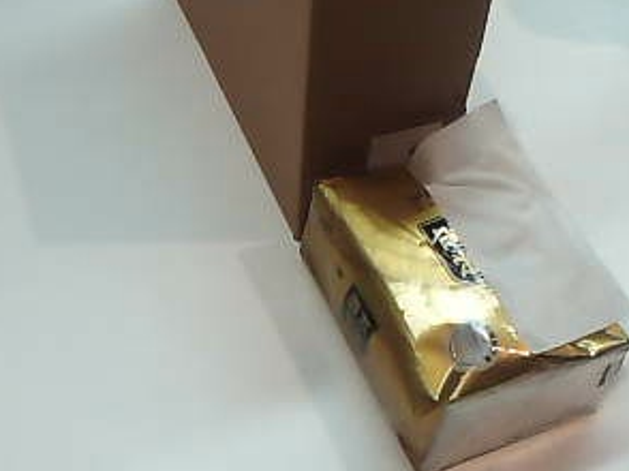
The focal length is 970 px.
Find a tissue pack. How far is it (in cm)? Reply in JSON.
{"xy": [465, 388], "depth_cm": 39.8}
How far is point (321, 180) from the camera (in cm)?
47.1
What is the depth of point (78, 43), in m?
0.597
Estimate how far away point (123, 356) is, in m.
0.451
